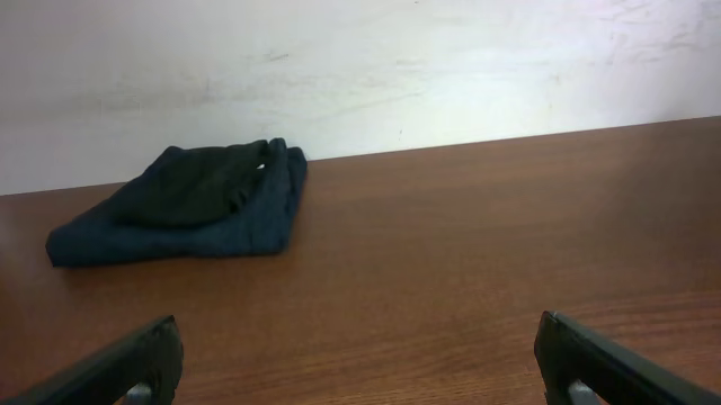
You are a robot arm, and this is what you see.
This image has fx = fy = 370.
The fingertips would draw even with the navy garment at pixel (91, 242) after a forward move of 10.4 inches.
